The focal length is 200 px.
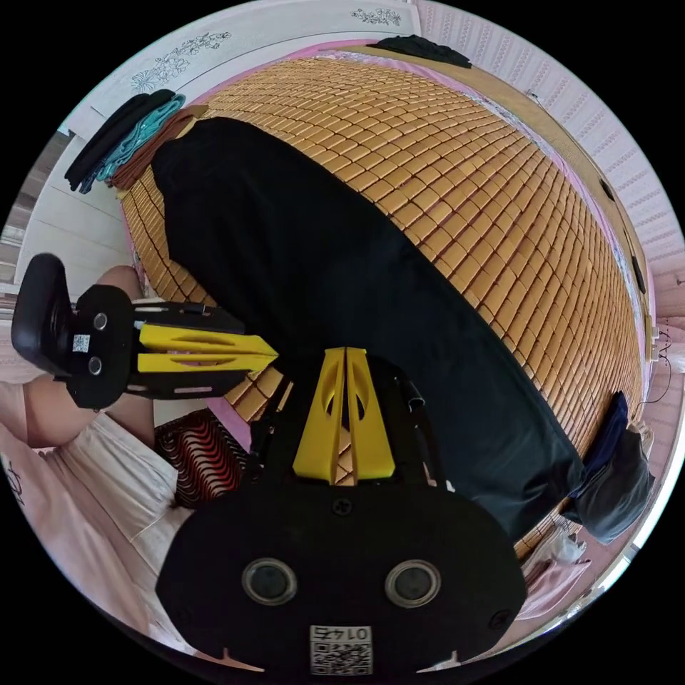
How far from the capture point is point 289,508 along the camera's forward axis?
4.3 cm

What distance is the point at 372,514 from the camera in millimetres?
42

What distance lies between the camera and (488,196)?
0.223 m

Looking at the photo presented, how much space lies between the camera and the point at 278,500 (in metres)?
0.045

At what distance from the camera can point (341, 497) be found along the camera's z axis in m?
0.046
